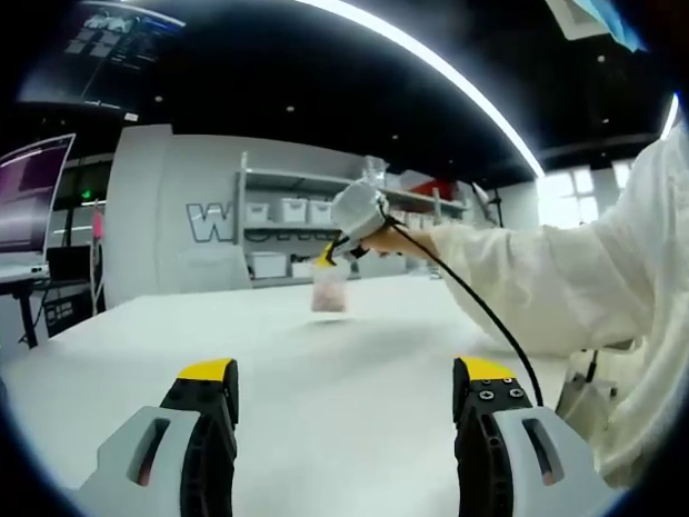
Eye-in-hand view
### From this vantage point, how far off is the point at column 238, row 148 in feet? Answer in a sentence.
The camera is 8.9 ft from the point at column 238, row 148.

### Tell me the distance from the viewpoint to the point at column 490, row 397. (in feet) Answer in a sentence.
I'd estimate 0.2 ft.

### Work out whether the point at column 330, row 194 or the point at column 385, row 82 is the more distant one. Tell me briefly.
The point at column 330, row 194, by depth.

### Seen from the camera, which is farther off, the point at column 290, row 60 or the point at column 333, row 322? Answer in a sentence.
I'd go with the point at column 290, row 60.

